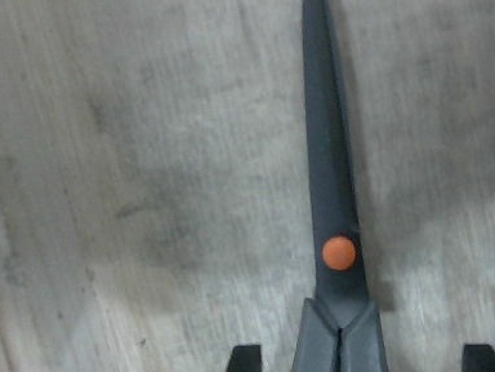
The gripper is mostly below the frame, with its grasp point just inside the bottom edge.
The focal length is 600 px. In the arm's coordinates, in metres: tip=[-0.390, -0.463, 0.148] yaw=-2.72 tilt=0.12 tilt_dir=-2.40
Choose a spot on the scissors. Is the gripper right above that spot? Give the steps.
Scissors: at (335, 302)
Going straight down, the gripper lands at: (352, 337)
Error right in the image ≈ -0.004 m
Error up in the image ≈ 0.011 m
Image right, in the arm's axes = (cos(yaw), sin(yaw)) = (cos(-2.72), sin(-2.72)) = (-0.912, -0.409)
Image up, in the arm's axes = (-sin(yaw), cos(yaw)) = (0.409, -0.912)
Move = error right · image right + error up · image up = -0.004 · (-0.912, -0.409) + 0.011 · (0.409, -0.912) = (0.008, -0.008) m
Goal = tip + move = (-0.390, -0.463) + (0.008, -0.008) = (-0.382, -0.471) m
Length of the move = √(0.008² + (-0.008)²) = 0.011 m
Lined up (within 0.02 m)? 0.011 < 0.02, so yes
